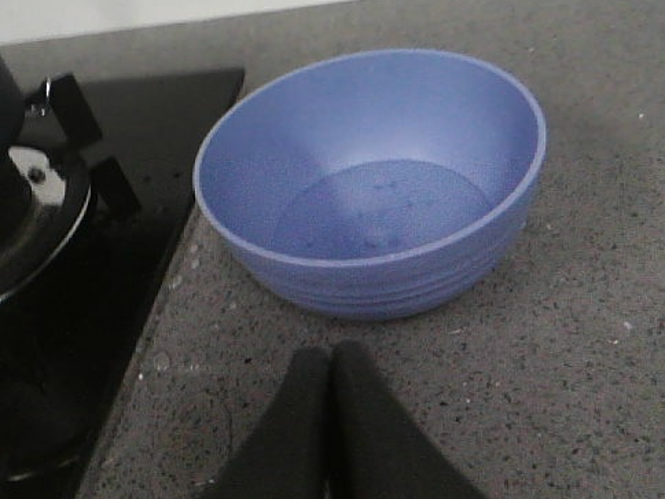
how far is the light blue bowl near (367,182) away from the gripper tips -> 9.4 inches, roughly.
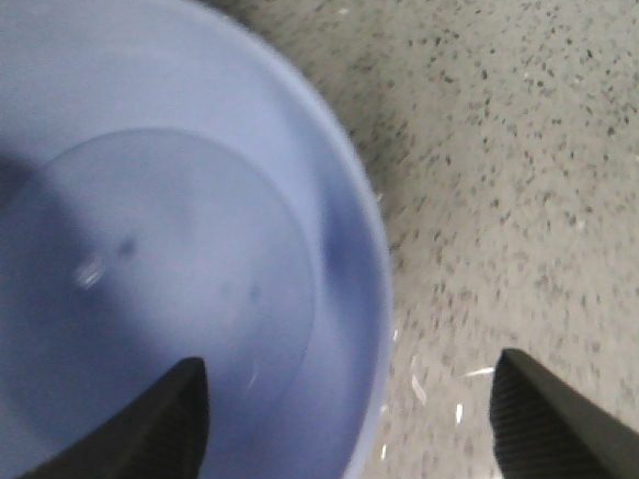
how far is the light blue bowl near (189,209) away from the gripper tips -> 3.6 inches, roughly.
